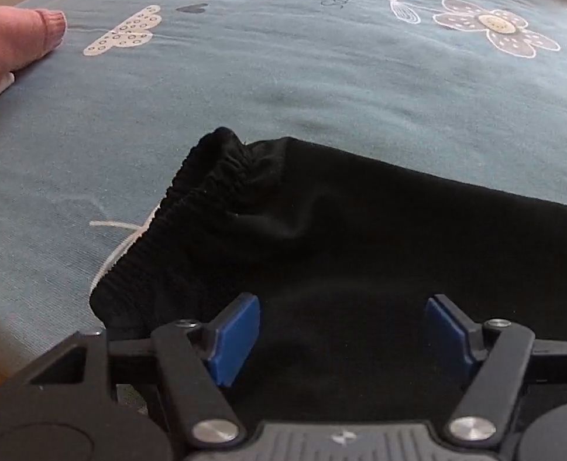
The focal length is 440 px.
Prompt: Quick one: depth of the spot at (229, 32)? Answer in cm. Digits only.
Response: 43.5

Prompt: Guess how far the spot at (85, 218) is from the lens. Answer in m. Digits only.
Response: 0.265

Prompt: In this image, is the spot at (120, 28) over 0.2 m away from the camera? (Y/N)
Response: Y

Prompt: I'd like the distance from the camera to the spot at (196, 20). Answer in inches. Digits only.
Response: 18.1

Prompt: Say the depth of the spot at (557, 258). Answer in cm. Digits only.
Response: 21.1

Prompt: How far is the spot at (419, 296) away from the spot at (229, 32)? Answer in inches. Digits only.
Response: 14.1

